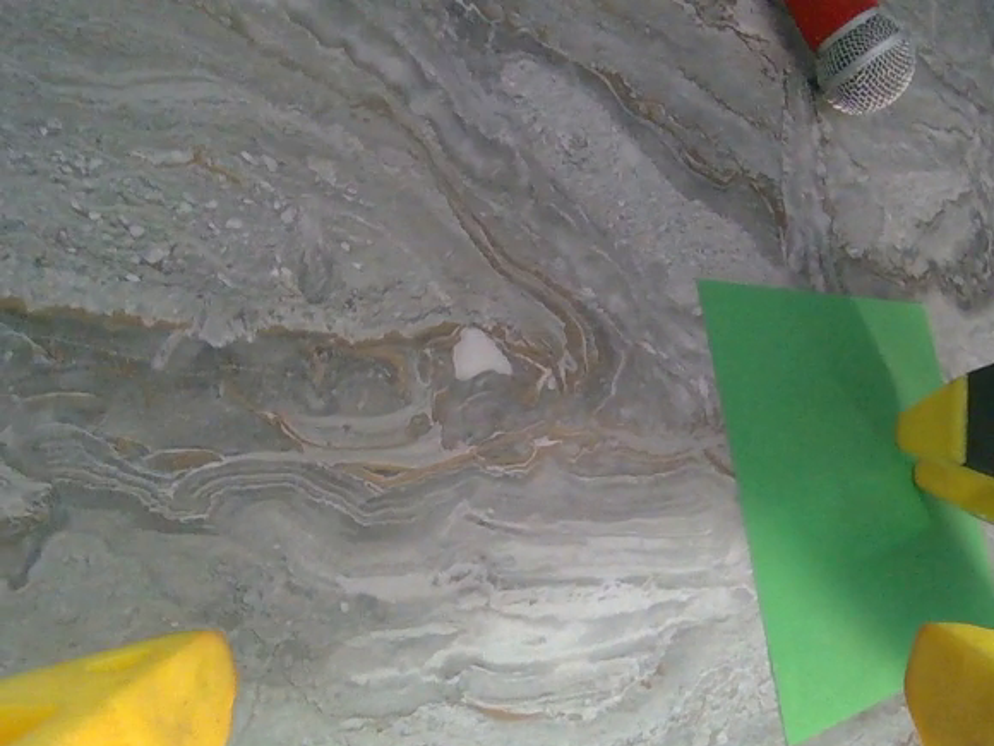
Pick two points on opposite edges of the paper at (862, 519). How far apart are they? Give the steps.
Actual size ≈ 19.5 cm
Edges: (819, 296), (896, 693)
Size in the image = √((896 - 819)² + (693 - 296)²) = 404 px
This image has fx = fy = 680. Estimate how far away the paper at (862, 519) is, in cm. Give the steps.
Distance from the camera = focal length × actual size / size in the image = 680 × 19.5 / 404 = 32.8 cm
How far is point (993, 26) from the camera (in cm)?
64.5
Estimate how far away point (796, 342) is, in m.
0.327
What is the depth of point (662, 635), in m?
0.243
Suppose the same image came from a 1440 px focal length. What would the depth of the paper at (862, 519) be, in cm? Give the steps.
Distance from the camera = focal length × actual size / size in the image = 1440 × 19.5 / 404 = 69.5 cm
